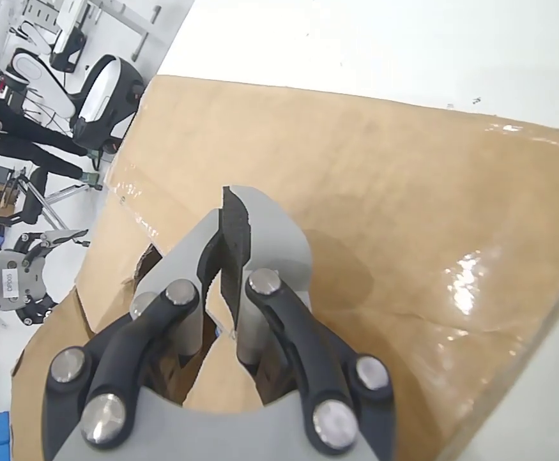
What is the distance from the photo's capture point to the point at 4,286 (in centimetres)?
31.9

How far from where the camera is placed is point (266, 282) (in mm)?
85

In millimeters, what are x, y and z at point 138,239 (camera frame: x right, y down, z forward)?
(-104, 8, 212)

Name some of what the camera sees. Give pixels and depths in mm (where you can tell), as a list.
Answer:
- bare table (372, 14): 317 mm
- glossy cardboard (405, 205)

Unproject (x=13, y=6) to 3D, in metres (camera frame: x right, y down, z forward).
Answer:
(-1.404, -1.198, 1.286)

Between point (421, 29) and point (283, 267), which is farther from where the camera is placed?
point (421, 29)

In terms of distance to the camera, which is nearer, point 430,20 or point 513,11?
point 513,11

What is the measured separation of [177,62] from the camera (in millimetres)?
584

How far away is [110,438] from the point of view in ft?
0.163

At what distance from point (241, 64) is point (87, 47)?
4.132 m

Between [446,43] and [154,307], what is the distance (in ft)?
1.027

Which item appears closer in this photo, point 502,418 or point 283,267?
point 283,267

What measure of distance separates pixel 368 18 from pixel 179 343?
36.9cm

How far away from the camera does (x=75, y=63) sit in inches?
129.48

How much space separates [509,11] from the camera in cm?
23.8

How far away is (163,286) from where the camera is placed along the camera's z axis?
0.289 feet

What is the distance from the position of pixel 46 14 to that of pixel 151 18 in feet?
7.768

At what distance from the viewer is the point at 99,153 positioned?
215.4 centimetres
